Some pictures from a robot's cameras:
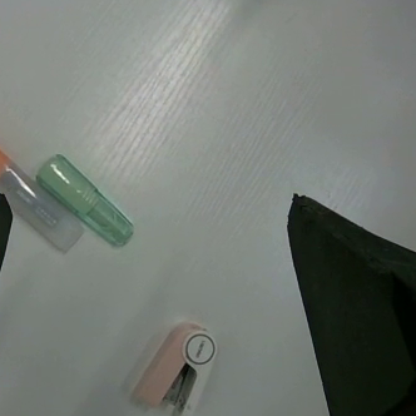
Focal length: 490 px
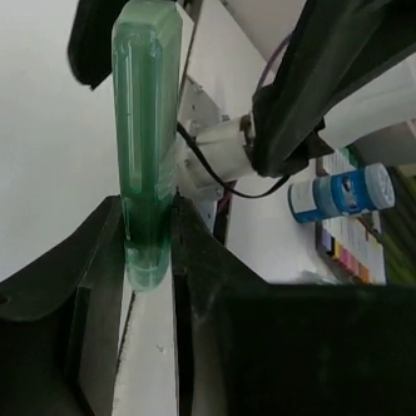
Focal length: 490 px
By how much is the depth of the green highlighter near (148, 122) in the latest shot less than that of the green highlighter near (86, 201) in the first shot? 9.9 in
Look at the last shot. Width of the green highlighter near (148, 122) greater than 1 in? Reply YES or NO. NO
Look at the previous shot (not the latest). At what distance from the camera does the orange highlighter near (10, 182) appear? 14.3 in
